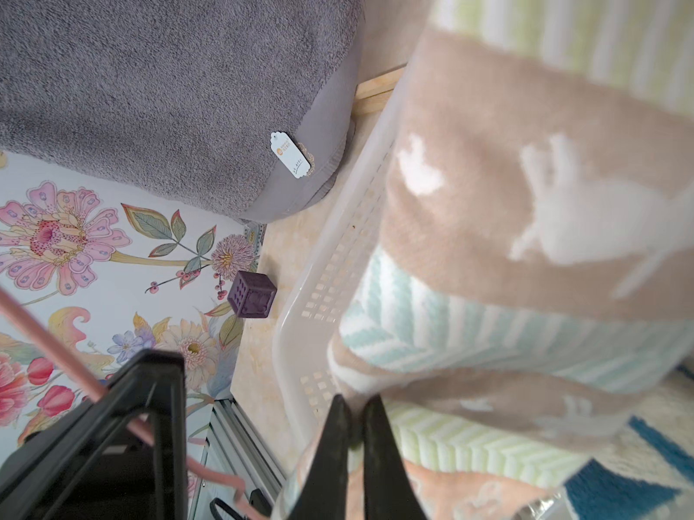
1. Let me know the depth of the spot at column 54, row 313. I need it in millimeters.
452
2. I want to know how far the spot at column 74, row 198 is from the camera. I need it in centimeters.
44.3
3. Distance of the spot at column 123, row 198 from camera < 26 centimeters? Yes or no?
No
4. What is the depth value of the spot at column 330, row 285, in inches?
10.0
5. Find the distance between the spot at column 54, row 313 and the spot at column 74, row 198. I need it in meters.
0.164
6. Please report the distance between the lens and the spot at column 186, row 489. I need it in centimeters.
11.7
